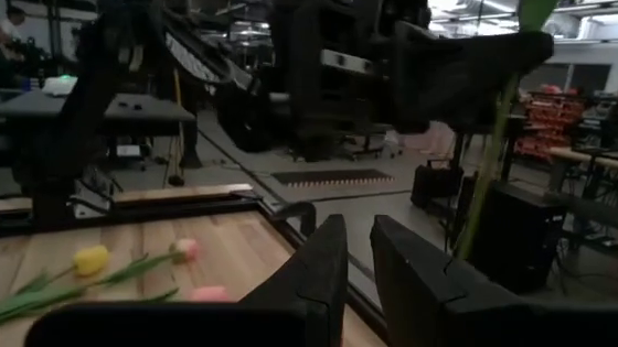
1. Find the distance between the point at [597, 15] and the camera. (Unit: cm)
453.7cm.
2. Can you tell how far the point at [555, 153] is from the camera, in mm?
2158mm.
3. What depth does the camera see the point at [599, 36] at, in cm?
451.2cm.
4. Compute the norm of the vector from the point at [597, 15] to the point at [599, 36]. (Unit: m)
0.294m.
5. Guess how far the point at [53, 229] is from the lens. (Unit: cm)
61.8cm.
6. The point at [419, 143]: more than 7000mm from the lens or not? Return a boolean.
False
